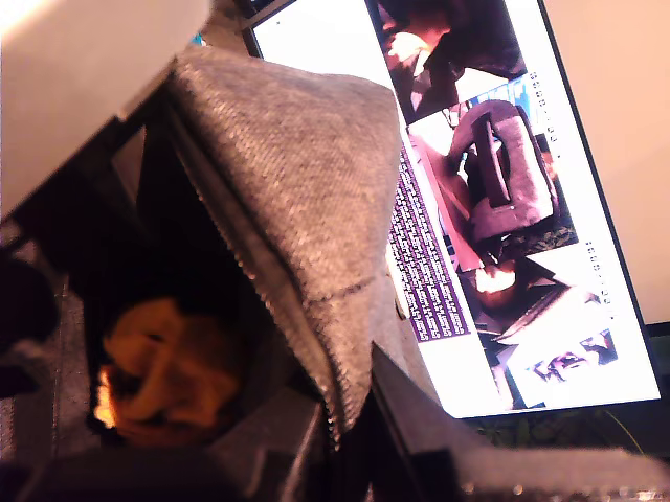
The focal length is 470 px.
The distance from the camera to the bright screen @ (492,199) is 50.9 cm.
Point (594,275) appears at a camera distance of 48.8 cm.
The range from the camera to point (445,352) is 57.8 cm.
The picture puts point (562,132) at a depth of 46.8 cm.
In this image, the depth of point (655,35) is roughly 48.8 cm.
